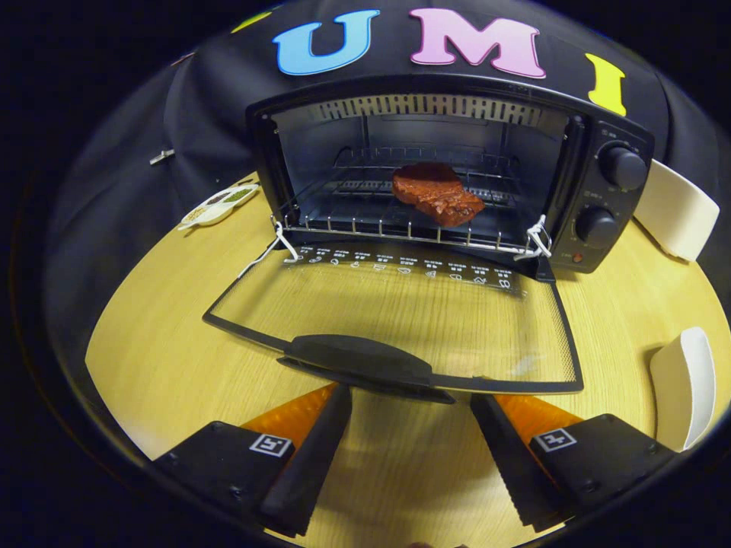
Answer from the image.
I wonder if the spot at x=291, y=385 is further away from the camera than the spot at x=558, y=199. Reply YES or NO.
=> YES.
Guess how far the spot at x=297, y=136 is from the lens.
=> Roughly 20.4 cm.
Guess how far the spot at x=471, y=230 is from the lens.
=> Roughly 20.5 cm.
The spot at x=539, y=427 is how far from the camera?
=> Roughly 6.5 cm.
